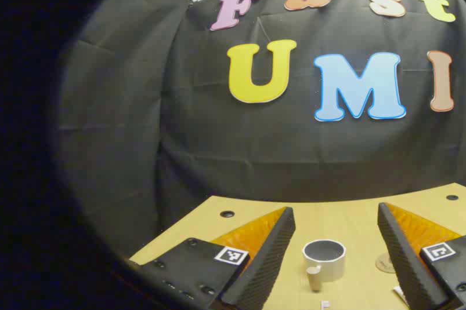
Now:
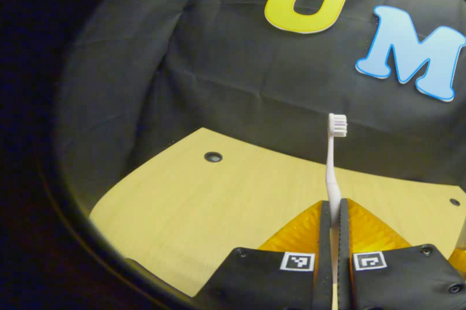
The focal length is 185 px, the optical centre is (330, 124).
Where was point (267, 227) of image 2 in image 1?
hidden
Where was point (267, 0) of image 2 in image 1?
[229, 78]
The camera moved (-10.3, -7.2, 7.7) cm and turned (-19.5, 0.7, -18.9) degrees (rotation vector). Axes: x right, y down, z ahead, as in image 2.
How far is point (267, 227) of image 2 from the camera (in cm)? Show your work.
Same point in image 1: hidden, so can't triangulate
Depth by eye ≈ 32.1 cm
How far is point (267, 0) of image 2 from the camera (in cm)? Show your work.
Same point in image 1: (229, 78)
Lens distortion: too large to triangulate
Depth by eye ≈ 51.9 cm
